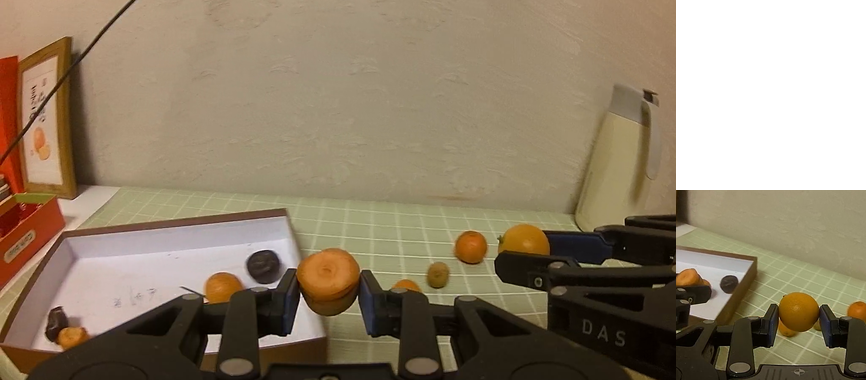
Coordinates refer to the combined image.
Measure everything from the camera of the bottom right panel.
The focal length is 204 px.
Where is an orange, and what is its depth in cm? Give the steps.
Pixel: (798, 312)
Endpoints: (799, 292), (799, 332)
Size in the image = 332 − 292 = 40 px
Actual size ≈ 2.8 cm
Depth = focal length × actual size ÷ size in the image = 204 × 2.8 ÷ 40 = 14.3 cm
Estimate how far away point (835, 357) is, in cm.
27.6
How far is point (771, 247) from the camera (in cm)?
60.0
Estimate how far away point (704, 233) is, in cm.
63.5
